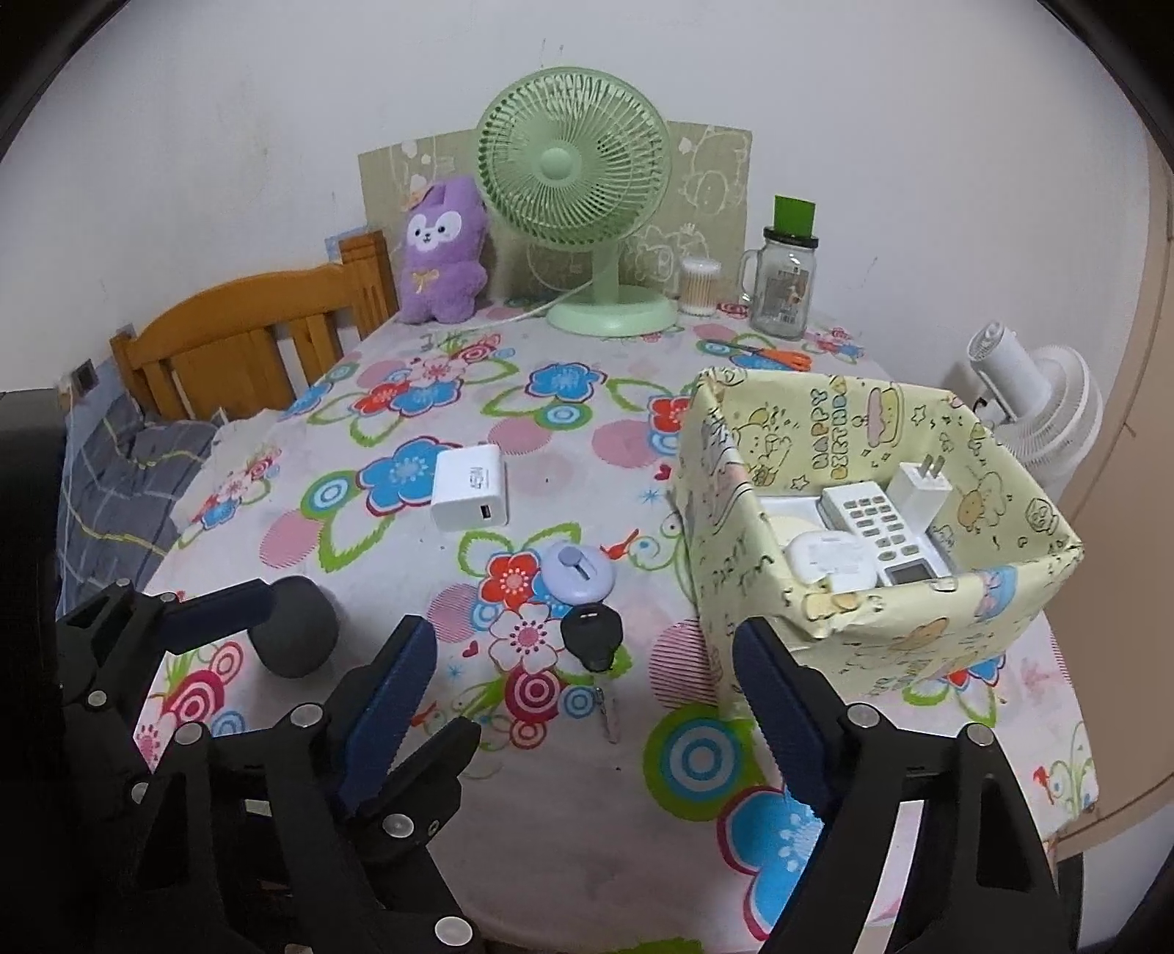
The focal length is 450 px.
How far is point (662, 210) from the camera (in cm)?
54.7
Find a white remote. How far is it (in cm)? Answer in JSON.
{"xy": [876, 529], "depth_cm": 22.7}
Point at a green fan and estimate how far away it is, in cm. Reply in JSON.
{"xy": [580, 184], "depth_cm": 36.3}
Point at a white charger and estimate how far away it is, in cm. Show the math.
Location: (469, 486)
Opposite edges: (431, 490), (506, 485)
Size in pixels = sqrt((506 - 431)**2 + (490 - 485)**2) = 75 px
Actual size ~ 4.8 cm
Depth = focal length * actual size / size in pixels = 450 * 4.8 / 75 = 28.8 cm
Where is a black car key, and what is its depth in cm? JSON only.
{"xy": [591, 636], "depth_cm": 21.9}
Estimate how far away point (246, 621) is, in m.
0.14
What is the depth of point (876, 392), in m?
0.23
